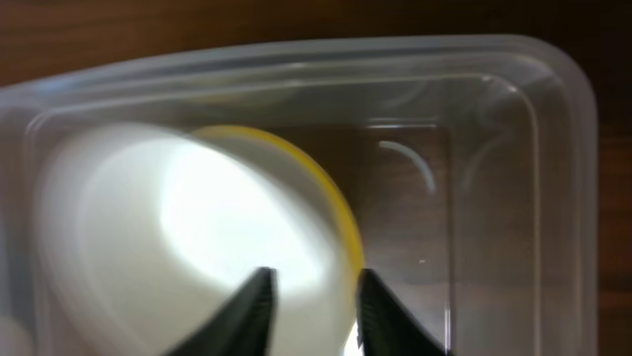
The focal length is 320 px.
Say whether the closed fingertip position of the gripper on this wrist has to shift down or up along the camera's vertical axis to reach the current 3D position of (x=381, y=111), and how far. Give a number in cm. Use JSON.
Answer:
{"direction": "up", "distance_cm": 7.1}

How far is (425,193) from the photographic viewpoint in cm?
17.4

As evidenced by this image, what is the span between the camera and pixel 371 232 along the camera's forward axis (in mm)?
181

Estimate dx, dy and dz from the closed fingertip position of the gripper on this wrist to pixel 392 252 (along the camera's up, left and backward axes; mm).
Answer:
(-8, -45, -85)

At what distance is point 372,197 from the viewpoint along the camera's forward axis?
7.08 inches

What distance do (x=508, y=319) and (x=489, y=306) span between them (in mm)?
12

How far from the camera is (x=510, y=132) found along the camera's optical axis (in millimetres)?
163

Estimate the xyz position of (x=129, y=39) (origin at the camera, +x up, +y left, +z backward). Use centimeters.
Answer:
(8.9, 11.9, -20.5)

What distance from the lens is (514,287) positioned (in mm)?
168

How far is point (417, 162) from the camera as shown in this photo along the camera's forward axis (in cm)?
17.4

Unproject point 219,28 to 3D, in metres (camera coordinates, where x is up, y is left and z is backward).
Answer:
(0.089, 0.056, -0.192)

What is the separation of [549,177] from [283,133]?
0.465 ft

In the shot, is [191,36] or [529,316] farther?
[191,36]

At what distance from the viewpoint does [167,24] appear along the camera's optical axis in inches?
7.84

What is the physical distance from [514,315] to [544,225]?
0.05 metres

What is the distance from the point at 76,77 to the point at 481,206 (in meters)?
0.27

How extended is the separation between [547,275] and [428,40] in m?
0.14

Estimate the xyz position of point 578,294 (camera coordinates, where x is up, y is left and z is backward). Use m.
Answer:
(-0.060, -0.135, -0.162)

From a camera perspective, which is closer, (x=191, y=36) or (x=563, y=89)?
(x=563, y=89)

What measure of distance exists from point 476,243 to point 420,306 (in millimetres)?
47

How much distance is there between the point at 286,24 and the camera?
183 mm

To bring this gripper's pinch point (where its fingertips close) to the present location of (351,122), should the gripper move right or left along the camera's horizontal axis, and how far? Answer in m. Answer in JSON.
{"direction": "right", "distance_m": 0.021}

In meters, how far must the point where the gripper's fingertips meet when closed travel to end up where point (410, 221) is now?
0.10

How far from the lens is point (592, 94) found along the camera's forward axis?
0.15 meters
